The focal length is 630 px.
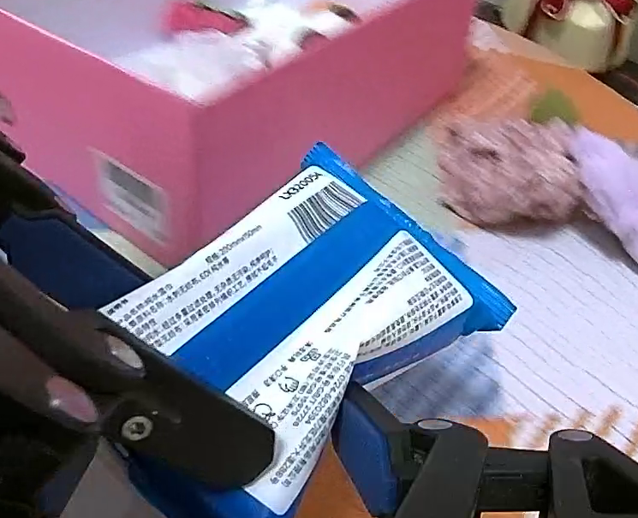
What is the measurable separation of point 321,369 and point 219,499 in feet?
0.12

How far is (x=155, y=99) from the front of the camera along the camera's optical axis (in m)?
0.24

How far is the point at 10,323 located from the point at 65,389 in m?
0.01

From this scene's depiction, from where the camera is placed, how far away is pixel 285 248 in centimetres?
16.1

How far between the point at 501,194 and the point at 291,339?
0.787 ft

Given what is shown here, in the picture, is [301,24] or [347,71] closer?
[347,71]

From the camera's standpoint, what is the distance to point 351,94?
32.9 cm

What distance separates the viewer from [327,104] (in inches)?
12.33

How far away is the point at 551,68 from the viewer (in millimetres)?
552

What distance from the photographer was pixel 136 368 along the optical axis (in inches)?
3.88

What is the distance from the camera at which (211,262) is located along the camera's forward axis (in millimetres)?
151

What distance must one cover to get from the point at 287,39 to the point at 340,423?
0.30 m

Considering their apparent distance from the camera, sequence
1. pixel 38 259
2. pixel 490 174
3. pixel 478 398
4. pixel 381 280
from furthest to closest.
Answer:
pixel 490 174
pixel 478 398
pixel 381 280
pixel 38 259

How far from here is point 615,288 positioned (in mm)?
345

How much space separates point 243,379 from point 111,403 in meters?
0.04

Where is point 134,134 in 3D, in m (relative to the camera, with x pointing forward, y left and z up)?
(0.261, 0.078, 0.053)

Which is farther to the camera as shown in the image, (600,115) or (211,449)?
(600,115)

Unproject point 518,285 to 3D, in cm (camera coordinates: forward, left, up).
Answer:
(34.0, -11.0, -1.4)

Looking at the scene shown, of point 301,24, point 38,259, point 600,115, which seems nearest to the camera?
point 38,259

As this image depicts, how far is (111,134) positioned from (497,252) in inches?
8.60

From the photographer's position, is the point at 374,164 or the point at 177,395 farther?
the point at 374,164

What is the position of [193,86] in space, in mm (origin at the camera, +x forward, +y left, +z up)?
(376, 75, 106)

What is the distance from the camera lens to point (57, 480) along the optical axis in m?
0.07
